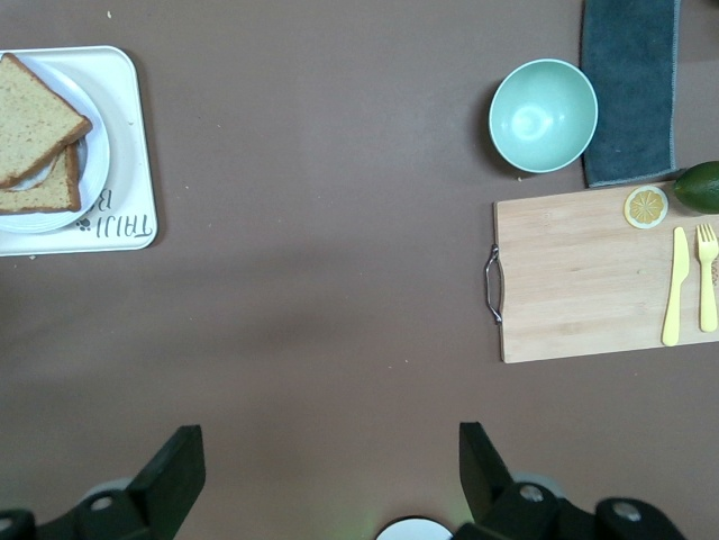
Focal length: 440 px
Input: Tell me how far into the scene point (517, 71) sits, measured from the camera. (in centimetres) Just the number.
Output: 52.3
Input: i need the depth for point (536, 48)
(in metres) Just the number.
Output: 0.560
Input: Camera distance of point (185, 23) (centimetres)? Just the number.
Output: 55.6
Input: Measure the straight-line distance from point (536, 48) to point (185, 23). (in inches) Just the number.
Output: 17.9
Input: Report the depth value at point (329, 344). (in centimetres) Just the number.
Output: 63.8
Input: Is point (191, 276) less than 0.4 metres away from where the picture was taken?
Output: No
